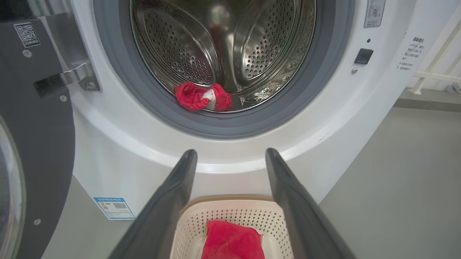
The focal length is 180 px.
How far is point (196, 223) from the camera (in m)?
0.457
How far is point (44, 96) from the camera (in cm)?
18.1
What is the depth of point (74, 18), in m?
0.200
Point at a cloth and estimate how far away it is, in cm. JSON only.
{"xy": [215, 101], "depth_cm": 33.6}
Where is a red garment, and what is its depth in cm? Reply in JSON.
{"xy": [232, 243], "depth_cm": 39.8}
